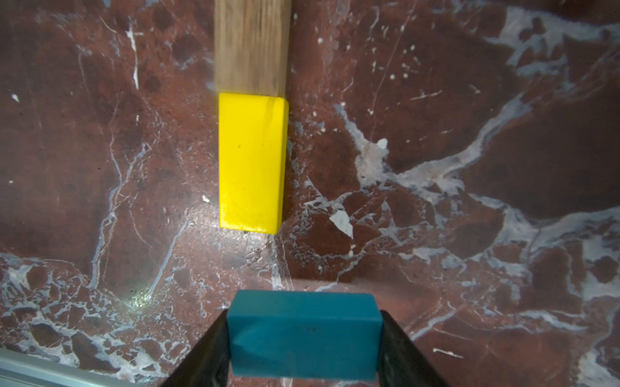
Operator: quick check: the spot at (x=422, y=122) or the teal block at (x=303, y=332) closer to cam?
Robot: the teal block at (x=303, y=332)
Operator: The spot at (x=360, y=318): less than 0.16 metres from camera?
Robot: yes
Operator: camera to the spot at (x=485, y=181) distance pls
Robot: 10.8 centimetres
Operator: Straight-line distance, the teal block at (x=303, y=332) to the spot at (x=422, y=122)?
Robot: 10.2 centimetres
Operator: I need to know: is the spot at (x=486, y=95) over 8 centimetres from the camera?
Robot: yes
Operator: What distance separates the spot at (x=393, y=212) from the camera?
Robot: 11.6 centimetres
